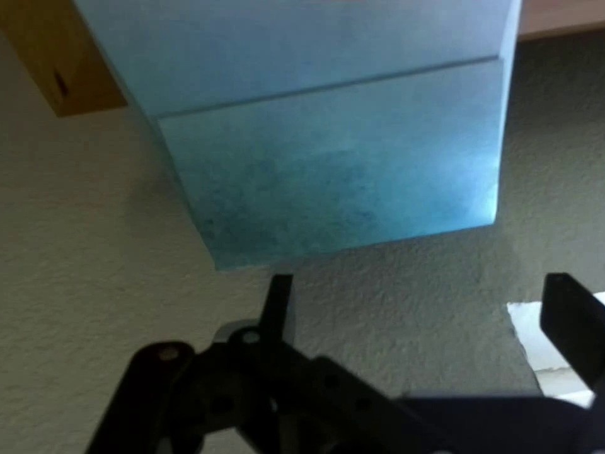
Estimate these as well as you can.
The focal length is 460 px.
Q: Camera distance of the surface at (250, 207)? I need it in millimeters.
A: Roughly 155 mm.
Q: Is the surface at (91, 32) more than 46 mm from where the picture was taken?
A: Yes.
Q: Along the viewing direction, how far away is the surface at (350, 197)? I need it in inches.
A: 6.0 in from the camera.
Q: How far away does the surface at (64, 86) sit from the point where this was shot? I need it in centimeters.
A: I'd estimate 24.6 cm.
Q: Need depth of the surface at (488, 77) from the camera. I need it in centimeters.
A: About 12.4 cm from the camera.
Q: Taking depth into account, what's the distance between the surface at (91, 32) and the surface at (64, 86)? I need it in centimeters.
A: Around 15.2 cm.
